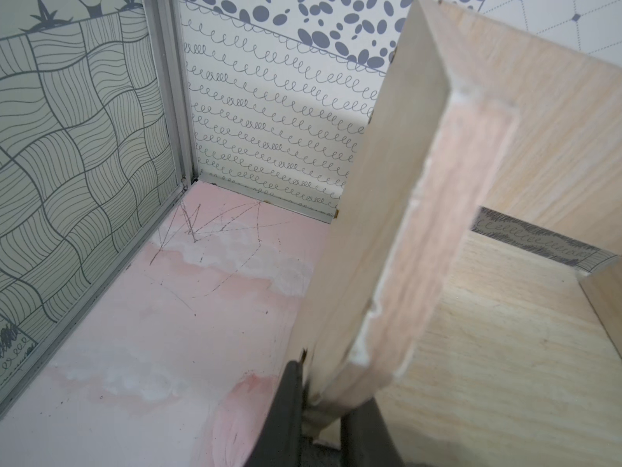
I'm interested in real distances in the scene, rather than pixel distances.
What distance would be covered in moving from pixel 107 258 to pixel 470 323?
492 mm

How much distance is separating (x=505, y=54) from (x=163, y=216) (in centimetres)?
50.9

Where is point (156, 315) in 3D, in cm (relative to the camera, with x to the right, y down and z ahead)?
(-20.3, 10.0, 35.6)

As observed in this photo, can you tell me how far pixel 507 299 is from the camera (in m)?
0.178

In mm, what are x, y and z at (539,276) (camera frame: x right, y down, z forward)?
(179, 31, 197)

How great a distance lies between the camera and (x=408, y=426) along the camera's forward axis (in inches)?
4.79

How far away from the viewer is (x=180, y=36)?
0.385 meters

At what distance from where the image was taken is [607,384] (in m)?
0.148

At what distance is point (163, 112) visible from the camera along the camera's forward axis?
0.445m

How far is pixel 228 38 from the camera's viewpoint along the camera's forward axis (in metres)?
0.376

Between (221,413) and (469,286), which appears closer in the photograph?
(469,286)

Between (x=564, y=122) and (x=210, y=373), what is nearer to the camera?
(x=564, y=122)

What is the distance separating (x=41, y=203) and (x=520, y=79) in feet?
1.425

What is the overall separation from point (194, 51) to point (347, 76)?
23.5 centimetres

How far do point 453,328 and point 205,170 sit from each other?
1.738ft

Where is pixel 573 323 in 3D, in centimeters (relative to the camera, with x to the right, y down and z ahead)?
(18.1, 5.8, 17.3)

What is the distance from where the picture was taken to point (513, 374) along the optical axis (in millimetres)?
145

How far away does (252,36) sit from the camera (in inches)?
14.48

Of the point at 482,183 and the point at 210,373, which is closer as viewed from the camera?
the point at 482,183

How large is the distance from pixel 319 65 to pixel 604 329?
15.74 inches

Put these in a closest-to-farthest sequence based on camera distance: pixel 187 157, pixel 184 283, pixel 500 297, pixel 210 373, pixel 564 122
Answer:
pixel 564 122 < pixel 500 297 < pixel 210 373 < pixel 184 283 < pixel 187 157

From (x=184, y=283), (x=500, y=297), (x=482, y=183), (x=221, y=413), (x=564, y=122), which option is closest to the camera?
(x=482, y=183)

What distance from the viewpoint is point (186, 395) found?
0.310m
